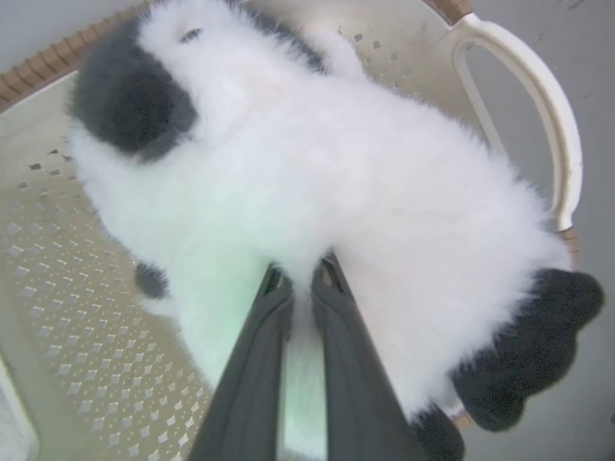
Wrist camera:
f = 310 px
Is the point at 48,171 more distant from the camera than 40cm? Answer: nope
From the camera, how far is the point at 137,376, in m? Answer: Looks like 0.19m.
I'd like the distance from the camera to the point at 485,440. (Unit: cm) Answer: Around 30cm.
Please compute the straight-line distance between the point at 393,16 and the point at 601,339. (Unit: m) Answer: Around 0.38m.
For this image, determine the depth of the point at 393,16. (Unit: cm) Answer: 21cm.
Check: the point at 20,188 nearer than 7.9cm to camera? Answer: nope
